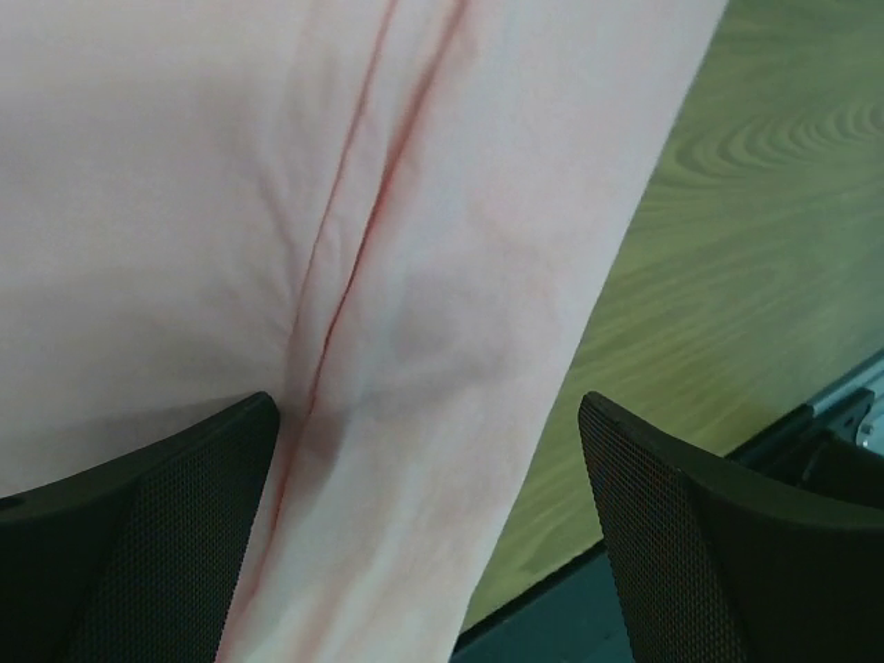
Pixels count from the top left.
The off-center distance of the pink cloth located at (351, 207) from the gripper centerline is 0.019 metres left.
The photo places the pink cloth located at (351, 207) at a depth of 0.149 metres.
